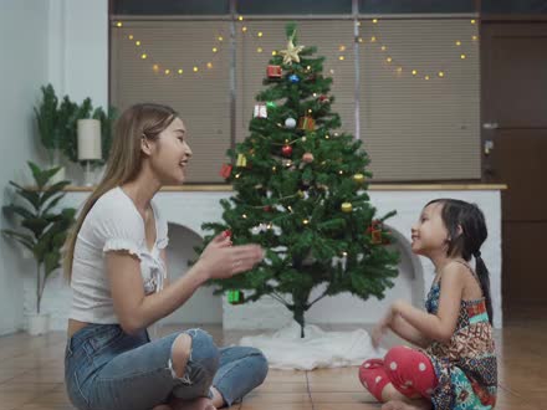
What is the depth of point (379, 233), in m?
4.355
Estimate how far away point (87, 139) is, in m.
6.258
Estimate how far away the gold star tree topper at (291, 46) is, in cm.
455.9
